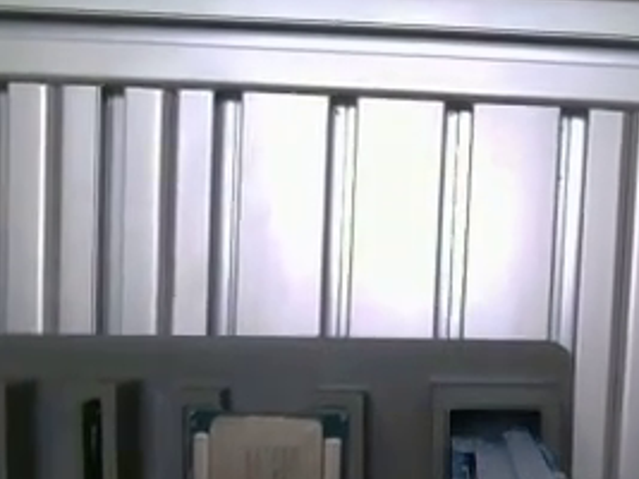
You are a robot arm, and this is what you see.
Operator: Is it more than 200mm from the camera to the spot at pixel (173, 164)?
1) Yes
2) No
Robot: 1
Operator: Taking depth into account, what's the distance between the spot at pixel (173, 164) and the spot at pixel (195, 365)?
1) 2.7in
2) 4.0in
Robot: 1
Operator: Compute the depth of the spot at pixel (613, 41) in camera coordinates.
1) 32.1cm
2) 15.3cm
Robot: 1
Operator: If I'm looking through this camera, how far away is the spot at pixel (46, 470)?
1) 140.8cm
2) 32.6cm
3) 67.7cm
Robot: 2
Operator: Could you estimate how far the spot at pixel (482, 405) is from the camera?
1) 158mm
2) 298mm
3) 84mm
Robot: 2
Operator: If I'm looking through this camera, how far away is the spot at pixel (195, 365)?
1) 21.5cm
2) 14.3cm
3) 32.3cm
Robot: 3
